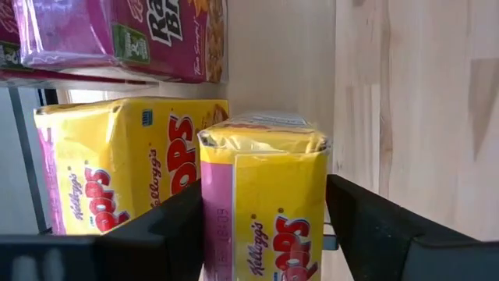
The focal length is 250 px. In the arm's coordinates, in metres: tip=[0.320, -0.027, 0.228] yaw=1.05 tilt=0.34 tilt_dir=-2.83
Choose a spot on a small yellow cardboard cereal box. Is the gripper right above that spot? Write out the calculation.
Small yellow cardboard cereal box: pixel (265, 204)
Going straight down, the gripper lands at: (274, 186)
Error right in the image ≈ 0.004 m
Error up in the image ≈ 0.006 m, after correcting for the viewing angle (in raw pixels, the point is below the landing spot)
Image right, in the arm's axes = (cos(yaw), sin(yaw)) = (cos(1.05), sin(1.05)) = (0.498, 0.867)
Image up, in the arm's axes = (-sin(yaw), cos(yaw)) = (-0.867, 0.498)
Move = error right × image right + error up × image up = 0.004 × (0.498, 0.867) + 0.006 × (-0.867, 0.498) = (-0.003, 0.006) m
Target = tip + move = (0.320, -0.027) + (-0.003, 0.006) = (0.317, -0.021) m
Length of the move = √((-0.003)² + 0.006²) = 0.007 m
Lined up (within 0.02 m)? 0.007 < 0.02, so yes
